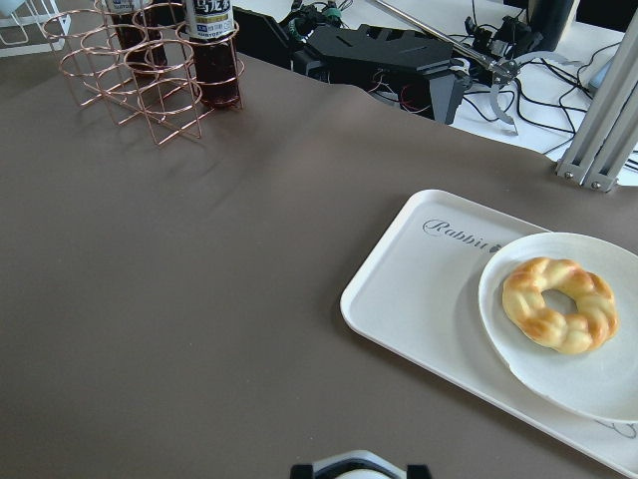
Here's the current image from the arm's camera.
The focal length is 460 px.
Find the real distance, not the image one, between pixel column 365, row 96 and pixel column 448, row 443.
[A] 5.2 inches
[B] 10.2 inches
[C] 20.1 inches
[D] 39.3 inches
[C] 20.1 inches
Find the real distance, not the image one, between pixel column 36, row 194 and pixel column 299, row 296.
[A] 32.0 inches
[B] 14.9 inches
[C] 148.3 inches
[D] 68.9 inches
[B] 14.9 inches
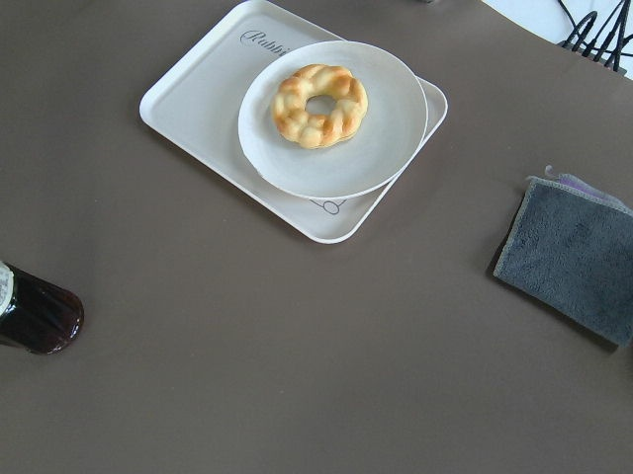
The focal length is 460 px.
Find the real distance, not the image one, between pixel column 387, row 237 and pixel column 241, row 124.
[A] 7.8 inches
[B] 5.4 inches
[A] 7.8 inches
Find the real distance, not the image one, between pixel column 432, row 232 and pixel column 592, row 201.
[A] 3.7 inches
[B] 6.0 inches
[B] 6.0 inches
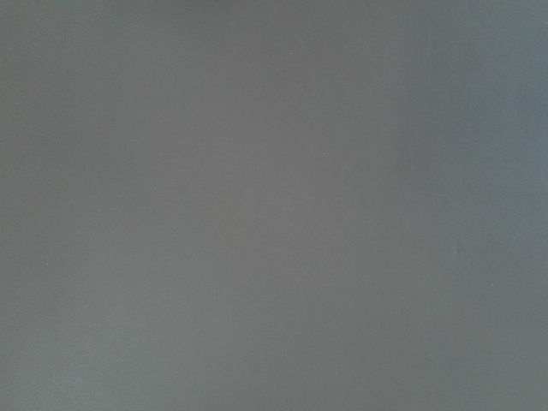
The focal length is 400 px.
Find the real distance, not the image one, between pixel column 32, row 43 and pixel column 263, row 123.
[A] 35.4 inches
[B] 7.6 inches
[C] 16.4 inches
[B] 7.6 inches
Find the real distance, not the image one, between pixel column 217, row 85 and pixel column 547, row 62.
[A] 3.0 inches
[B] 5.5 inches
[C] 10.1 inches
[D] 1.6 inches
[C] 10.1 inches
